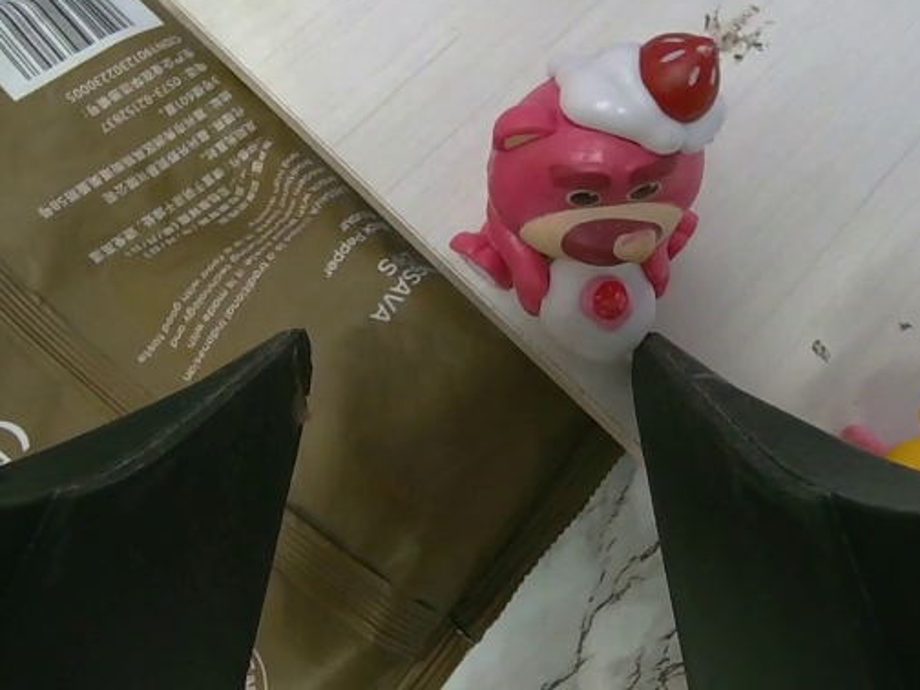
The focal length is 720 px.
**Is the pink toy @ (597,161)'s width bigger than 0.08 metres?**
no

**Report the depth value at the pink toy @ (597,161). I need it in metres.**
0.105 metres

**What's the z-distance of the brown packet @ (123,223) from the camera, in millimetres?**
198 millimetres

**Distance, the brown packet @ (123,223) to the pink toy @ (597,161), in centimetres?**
15.1 centimetres

